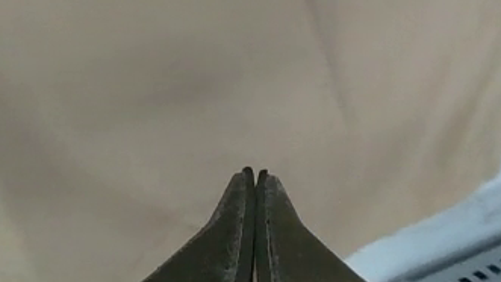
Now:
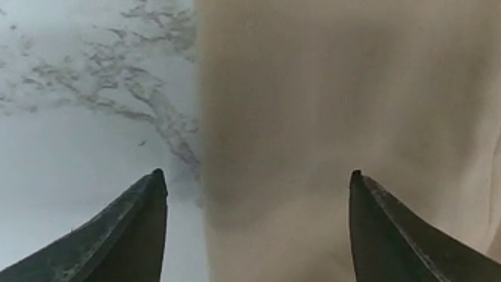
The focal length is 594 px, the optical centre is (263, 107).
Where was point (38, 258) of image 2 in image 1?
on the gripper
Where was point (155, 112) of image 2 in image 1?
out of view
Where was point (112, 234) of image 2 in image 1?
on the gripper
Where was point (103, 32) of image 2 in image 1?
out of view
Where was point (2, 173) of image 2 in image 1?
out of view
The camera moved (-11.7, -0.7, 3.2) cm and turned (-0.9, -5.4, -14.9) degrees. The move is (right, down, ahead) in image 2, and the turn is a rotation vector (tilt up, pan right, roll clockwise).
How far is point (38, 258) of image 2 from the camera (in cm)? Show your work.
Same point in image 1: it moves with the camera, so can't triangulate
Depth by eye ≈ 9.3 cm
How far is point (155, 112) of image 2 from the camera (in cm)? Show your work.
Same point in image 1: out of view, so can't triangulate
Depth by eye ≈ 14.5 cm
